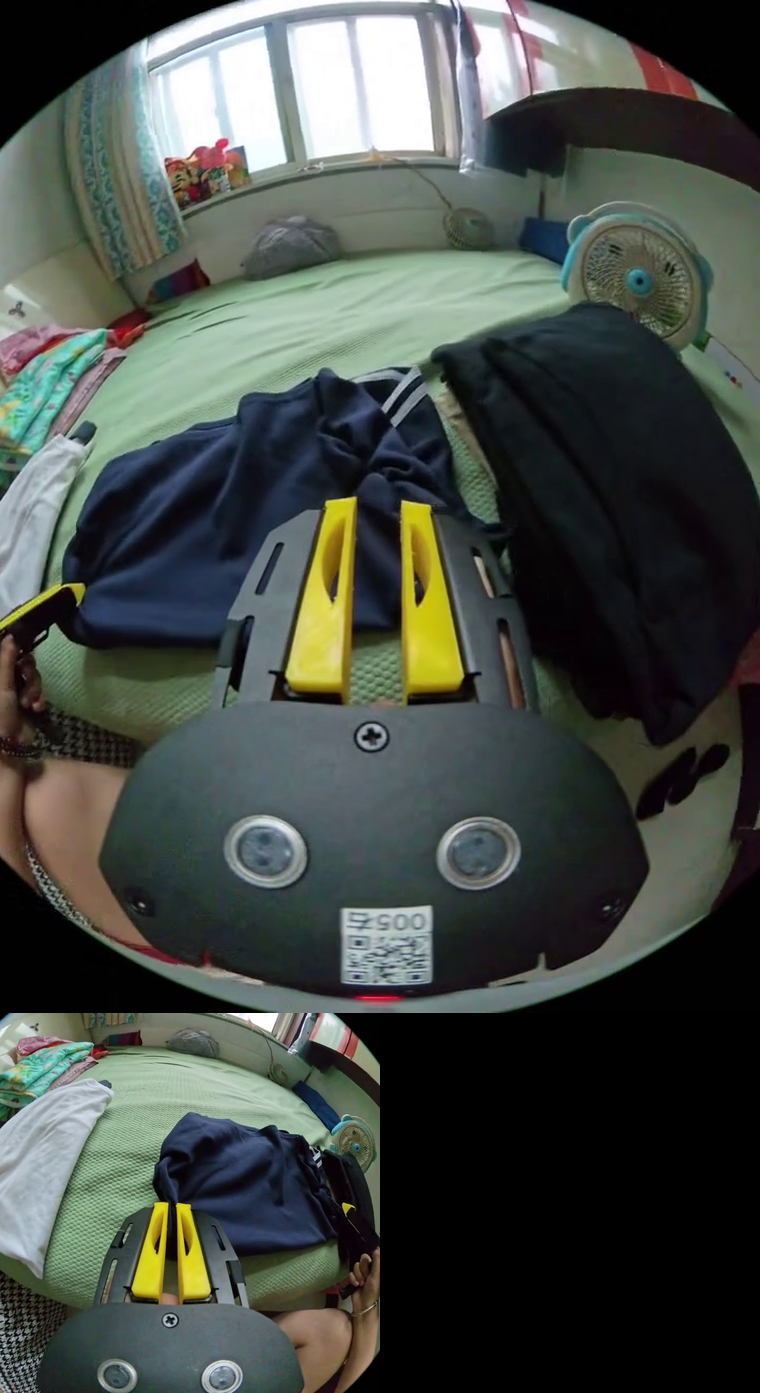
Distance of the point at column 136, row 1165 from the lens in mm? Leave out the unit.
Answer:
227
Depth of the green bed located at column 141, row 1117 from the viewer in mm? Leave out the unit.
Answer:
268
In terms of distance from the camera, does the point at column 101, row 1207 exceed the point at column 157, row 1092? Yes or no?
Answer:
no
Give the 3D distance separating the point at column 101, row 1207 and the green bed located at column 141, row 1117. Use mm. Leave out the unit.
Answer:
211
Guess how far the point at column 149, row 1161 is from the lens. Use mm. Leave out the unit.
Answer:
236
How far does the point at column 75, row 1157 lie from the point of view of this shot in mm? Leave out the unit.
Answer:
181
Estimate depth: the point at column 73, row 1134. Use mm. Leave out the unit.
Answer:
178
